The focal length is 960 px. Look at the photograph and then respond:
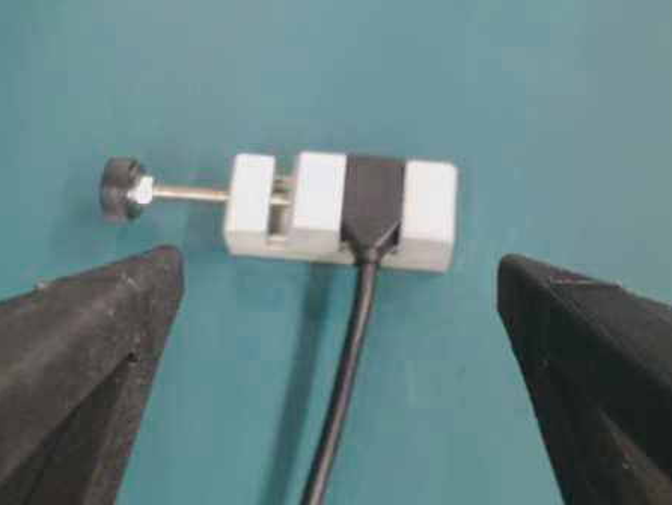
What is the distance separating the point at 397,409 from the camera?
0.264m

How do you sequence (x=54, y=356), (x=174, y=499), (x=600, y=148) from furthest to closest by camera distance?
(x=600, y=148) → (x=174, y=499) → (x=54, y=356)

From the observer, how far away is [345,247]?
27.1 centimetres

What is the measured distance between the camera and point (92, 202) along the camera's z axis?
0.947 ft

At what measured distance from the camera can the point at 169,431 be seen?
261mm

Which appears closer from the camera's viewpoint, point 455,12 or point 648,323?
point 648,323

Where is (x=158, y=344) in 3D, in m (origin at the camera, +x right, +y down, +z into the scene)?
(-0.028, 0.015, 0.153)

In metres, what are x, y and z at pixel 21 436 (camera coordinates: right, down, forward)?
(-0.033, 0.019, 0.101)

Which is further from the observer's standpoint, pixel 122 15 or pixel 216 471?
pixel 122 15

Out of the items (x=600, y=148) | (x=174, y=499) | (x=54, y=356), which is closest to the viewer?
(x=54, y=356)

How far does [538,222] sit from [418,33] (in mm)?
77

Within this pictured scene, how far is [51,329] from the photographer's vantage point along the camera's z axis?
11.4 centimetres

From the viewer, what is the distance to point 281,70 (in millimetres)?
309

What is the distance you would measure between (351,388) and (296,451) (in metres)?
0.025

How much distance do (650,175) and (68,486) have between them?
21.8cm

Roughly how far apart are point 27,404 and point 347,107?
21.4 cm

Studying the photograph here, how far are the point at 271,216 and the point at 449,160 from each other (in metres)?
0.060

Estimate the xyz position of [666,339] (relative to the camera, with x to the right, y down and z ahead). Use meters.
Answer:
(0.039, 0.010, 0.113)

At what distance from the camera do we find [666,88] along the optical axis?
30.8 centimetres

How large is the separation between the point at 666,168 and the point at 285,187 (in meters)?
0.118

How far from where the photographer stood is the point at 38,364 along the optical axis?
0.105 m

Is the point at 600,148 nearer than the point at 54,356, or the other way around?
the point at 54,356

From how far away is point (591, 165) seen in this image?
296mm
